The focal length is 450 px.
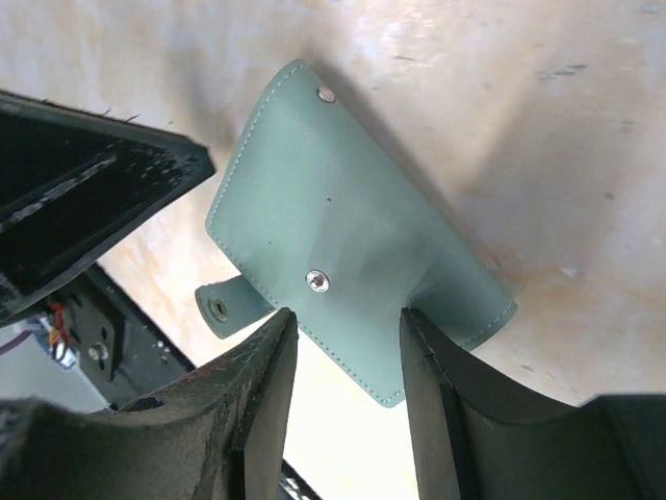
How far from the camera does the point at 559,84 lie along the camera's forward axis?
112 mm

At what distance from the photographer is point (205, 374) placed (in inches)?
3.59

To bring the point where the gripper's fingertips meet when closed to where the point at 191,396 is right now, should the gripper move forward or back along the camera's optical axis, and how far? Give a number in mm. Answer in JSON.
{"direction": "back", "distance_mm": 71}

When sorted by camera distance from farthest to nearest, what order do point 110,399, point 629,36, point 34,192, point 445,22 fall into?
1. point 110,399
2. point 34,192
3. point 445,22
4. point 629,36

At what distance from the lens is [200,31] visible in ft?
0.606

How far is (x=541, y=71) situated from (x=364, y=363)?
0.368 ft

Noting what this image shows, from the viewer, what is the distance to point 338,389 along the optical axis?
0.204 m

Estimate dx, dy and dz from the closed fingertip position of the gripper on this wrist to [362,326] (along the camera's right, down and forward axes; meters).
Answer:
(0.005, 0.006, 0.012)

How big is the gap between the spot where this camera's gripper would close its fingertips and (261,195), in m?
0.054

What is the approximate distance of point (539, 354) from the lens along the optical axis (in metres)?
0.139

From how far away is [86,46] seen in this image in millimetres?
237

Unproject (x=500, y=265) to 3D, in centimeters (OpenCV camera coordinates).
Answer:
(5.2, 0.5, 13.8)

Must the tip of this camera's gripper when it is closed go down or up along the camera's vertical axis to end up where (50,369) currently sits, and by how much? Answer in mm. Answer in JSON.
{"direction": "down", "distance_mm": 92}

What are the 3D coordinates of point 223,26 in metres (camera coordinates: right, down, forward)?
(-0.042, -0.086, 0.177)

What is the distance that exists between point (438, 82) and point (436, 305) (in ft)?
0.221

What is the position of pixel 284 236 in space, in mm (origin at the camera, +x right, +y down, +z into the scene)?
(-17, -5, 165)

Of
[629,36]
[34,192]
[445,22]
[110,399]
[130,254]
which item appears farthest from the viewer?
[110,399]

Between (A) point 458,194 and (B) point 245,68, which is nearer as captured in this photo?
(A) point 458,194

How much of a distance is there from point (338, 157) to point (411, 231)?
0.105 feet

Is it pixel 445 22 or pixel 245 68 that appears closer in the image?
pixel 445 22

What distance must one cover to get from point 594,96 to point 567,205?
0.029 m

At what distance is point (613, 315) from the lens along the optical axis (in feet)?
0.398

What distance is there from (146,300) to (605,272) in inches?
10.14

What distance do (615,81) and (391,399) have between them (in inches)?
4.94

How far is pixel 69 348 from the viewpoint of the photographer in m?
0.372

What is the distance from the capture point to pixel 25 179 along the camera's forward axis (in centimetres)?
14.5

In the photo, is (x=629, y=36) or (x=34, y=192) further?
(x=34, y=192)
